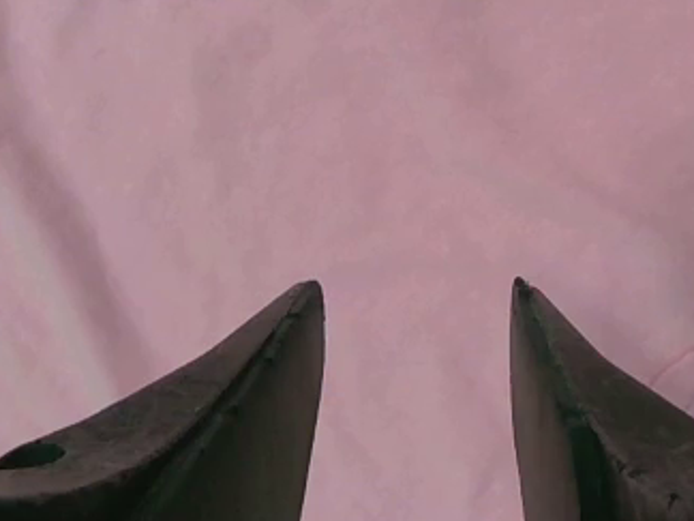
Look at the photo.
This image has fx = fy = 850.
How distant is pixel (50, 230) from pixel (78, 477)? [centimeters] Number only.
24.4

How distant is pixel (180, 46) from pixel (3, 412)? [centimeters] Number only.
15.7

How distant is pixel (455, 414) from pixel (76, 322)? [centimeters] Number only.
13.6

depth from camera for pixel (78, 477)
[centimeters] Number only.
7.1

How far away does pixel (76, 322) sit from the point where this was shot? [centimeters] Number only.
30.6

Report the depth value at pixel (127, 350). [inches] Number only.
11.9

